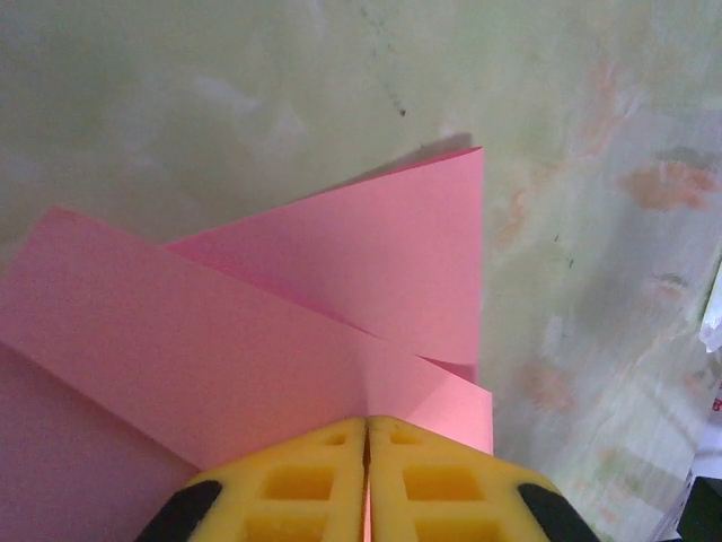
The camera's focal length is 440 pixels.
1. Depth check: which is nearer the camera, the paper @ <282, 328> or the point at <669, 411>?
the paper @ <282, 328>
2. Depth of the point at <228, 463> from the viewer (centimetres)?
about 7.0 centimetres
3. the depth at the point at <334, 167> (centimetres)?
about 7.1 centimetres
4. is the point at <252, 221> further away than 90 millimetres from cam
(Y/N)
N
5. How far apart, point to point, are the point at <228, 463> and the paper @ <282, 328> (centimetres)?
about 2.3 centimetres
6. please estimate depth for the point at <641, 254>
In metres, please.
about 0.188 metres
